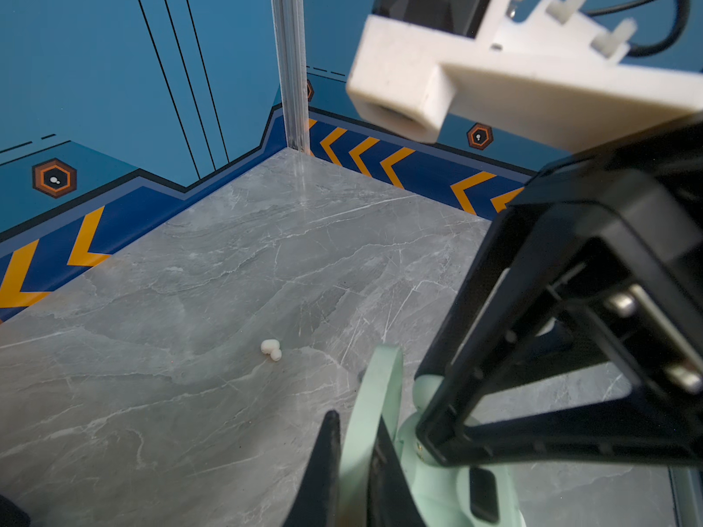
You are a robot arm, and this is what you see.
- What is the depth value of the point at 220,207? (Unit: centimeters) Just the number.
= 53.2
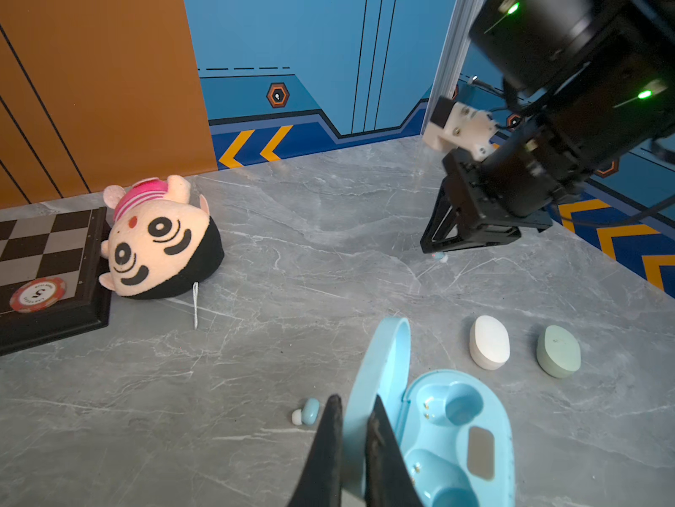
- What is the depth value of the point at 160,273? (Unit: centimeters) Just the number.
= 30.5
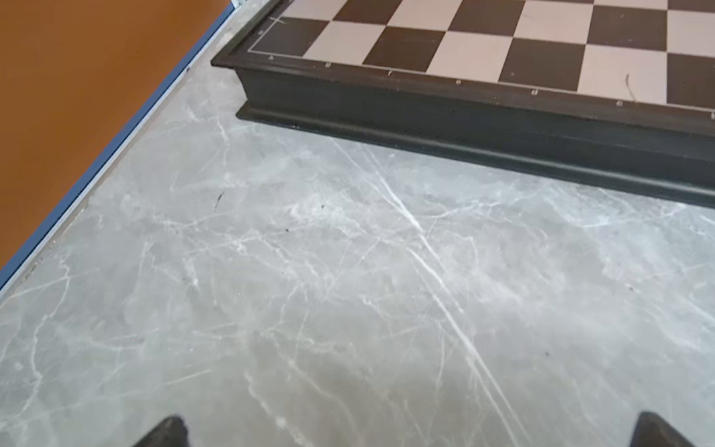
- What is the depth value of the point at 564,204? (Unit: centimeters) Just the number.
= 19.9
